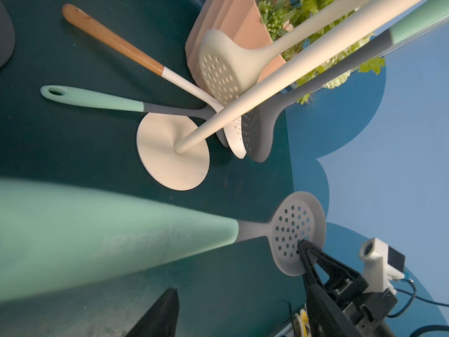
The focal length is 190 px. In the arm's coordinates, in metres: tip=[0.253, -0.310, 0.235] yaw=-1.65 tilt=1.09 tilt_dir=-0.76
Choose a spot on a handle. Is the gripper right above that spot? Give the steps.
Handle: pixel (75, 96)
Spot straight below the gripper: (105, 262)
Error right in the image ≈ -0.065 m
Error up in the image ≈ 0.183 m
Image right, in the arm's axes = (cos(yaw), sin(yaw)) = (cos(-1.65), sin(-1.65)) = (-0.079, -0.997)
Image up, in the arm's axes = (-sin(yaw), cos(yaw)) = (0.997, -0.079)
Move = error right * image right + error up * image up = -0.065 * (-0.079, -0.997) + 0.183 * (0.997, -0.079) = (0.188, 0.050) m
Goal = tip + move = (0.253, -0.310) + (0.188, 0.050) = (0.441, -0.260) m
Distance to move = sqrt(0.188^2 + 0.050^2) = 0.195 m
Lined up (within 0.02 m)? 0.195 >= 0.02, so no
